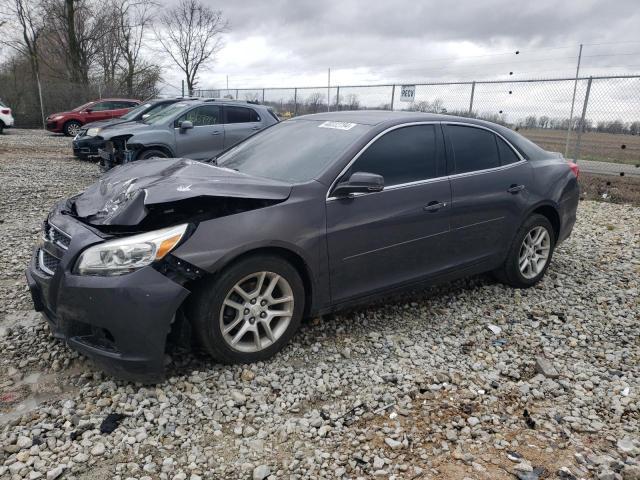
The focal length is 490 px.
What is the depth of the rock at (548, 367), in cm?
335.4
